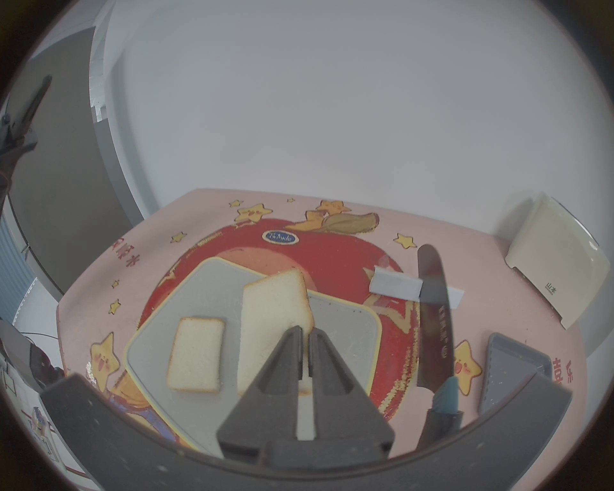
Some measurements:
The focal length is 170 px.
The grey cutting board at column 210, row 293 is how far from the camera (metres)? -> 0.198m from the camera.
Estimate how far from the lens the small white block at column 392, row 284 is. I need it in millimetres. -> I'd estimate 186mm.
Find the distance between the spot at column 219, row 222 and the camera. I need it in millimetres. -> The camera is 345mm from the spot at column 219, row 222.
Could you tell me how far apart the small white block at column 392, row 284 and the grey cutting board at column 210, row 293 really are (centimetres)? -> Around 23.3cm, point to point.
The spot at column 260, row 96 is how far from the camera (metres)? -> It's roughly 0.287m from the lens.
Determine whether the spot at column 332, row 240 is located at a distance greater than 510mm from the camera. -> no
